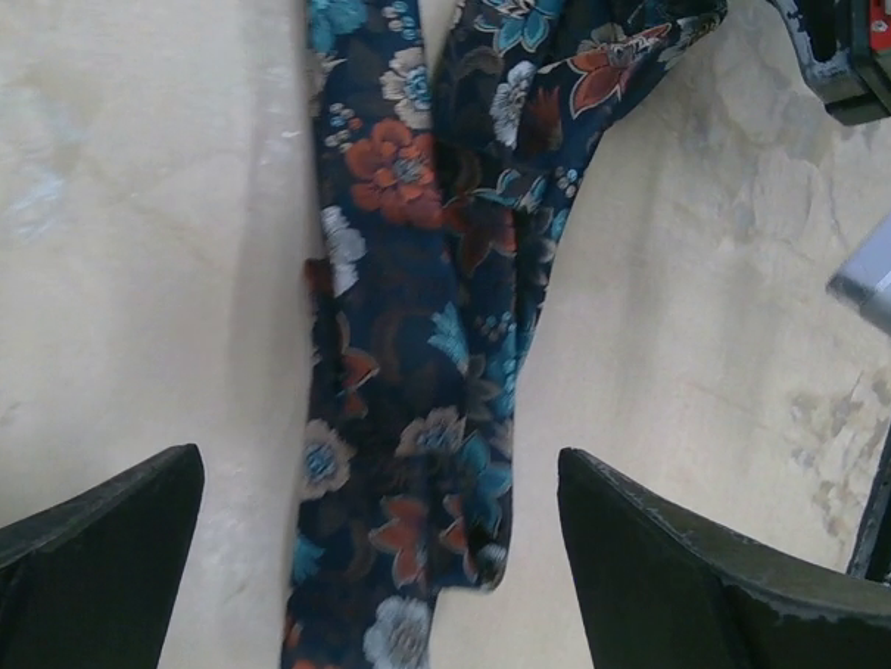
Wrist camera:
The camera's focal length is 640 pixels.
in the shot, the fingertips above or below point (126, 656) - Above.
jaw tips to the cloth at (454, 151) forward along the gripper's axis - 0.113m.
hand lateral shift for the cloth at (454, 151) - Right 0.023m.
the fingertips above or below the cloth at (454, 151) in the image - Below.
